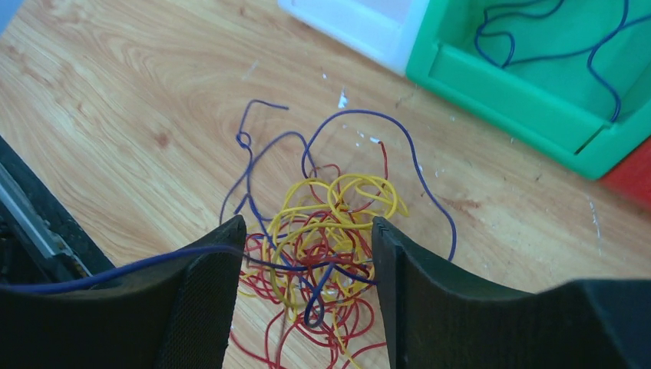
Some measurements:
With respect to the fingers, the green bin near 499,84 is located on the right.
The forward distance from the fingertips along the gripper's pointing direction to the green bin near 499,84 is 7.5 cm.
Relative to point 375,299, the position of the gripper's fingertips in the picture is higher.
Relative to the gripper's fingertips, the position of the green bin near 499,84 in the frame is higher.
